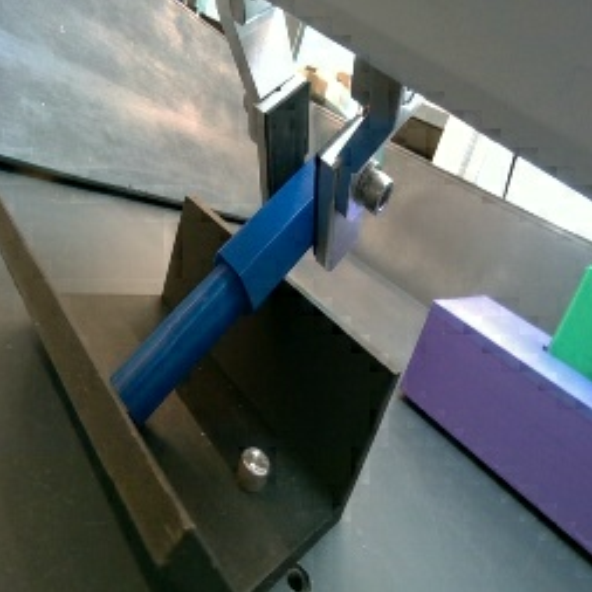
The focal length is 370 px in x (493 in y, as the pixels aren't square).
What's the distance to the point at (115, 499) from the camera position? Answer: 100 millimetres
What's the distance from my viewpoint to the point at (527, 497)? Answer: 201 millimetres
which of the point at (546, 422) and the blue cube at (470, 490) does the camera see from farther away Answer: I'd need a view that shows the blue cube, and this one doesn't.
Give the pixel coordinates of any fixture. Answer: (134, 455)
